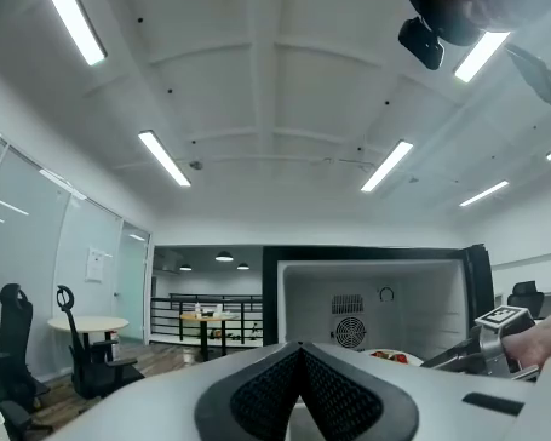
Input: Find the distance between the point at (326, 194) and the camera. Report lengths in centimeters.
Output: That's 415.9 centimeters.
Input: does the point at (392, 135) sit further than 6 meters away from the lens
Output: No.
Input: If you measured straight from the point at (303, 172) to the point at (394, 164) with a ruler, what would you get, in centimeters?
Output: About 205.6 centimeters.
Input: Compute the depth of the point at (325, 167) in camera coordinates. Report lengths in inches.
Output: Somewhere near 150.6 inches.
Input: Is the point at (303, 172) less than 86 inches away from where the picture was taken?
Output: No.
